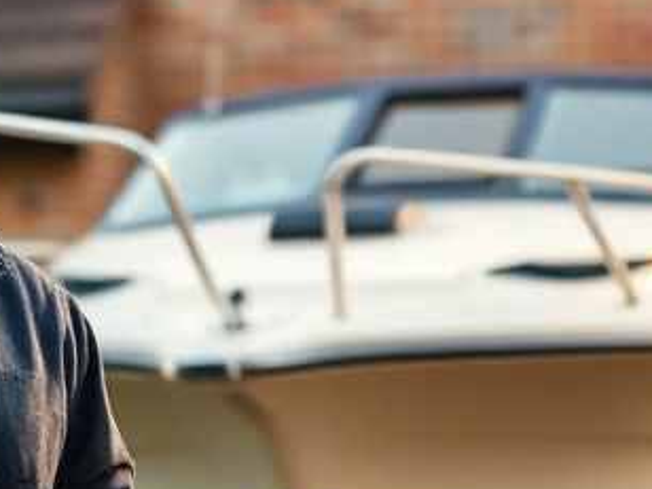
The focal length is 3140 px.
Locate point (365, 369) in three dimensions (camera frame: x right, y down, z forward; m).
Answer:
(0.09, 0.29, 7.38)

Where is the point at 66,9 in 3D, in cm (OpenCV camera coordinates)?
(-114, -103, 1376)

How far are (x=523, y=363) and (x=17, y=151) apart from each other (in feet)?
21.4

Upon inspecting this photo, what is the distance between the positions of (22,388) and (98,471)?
278 mm

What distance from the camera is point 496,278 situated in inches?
302

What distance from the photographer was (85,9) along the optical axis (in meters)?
13.7

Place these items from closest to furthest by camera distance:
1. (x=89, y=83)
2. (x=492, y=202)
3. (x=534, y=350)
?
(x=534, y=350), (x=492, y=202), (x=89, y=83)

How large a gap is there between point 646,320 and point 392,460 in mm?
728

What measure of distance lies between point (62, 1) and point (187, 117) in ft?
12.7

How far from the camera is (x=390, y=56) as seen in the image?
1442cm

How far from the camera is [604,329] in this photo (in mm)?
7368

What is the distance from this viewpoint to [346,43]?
14.4 meters

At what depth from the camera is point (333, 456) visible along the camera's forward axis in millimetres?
7644

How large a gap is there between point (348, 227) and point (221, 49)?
6209mm

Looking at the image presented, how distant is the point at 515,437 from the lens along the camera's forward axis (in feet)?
25.1

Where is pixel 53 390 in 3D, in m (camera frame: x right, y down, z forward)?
(-0.34, 0.19, 3.96)

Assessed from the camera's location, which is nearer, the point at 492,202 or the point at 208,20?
the point at 492,202

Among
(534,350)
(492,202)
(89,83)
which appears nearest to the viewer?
(534,350)

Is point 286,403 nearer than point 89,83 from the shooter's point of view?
Yes

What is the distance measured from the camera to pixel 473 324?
7342 millimetres

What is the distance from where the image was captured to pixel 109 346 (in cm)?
781

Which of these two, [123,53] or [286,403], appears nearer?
[286,403]

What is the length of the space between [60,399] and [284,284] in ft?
12.6
